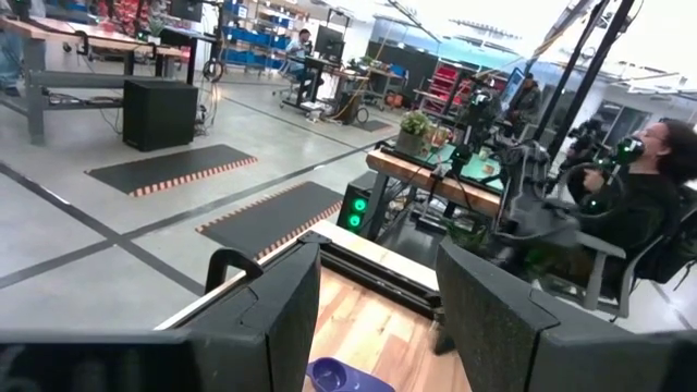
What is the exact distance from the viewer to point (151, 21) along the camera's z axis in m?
3.388

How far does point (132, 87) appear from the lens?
3005 mm

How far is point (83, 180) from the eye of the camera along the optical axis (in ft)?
8.048

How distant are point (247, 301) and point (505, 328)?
51 mm

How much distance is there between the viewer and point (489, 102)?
1.620 meters

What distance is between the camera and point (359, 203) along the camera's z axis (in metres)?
2.324

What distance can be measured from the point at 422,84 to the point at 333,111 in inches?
57.39

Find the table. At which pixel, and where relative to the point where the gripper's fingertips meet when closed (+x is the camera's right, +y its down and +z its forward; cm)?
[365, 329], offset (1.5, 20.5, 49.6)

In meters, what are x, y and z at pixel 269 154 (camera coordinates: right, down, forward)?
(-0.911, -0.504, 3.965)

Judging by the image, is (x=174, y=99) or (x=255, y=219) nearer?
(x=255, y=219)

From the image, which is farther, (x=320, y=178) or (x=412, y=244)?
(x=320, y=178)

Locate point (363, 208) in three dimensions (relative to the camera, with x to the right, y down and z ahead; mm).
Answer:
(82, 63, 2311)

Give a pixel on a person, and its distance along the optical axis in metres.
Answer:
(643, 186), 1.586 metres

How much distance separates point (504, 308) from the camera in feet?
0.226

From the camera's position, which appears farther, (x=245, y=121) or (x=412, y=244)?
(x=245, y=121)

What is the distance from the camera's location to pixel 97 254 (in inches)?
71.87

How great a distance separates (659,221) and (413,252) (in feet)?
4.333

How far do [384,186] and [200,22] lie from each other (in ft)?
10.114

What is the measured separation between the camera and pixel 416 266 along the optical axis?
2.724 feet
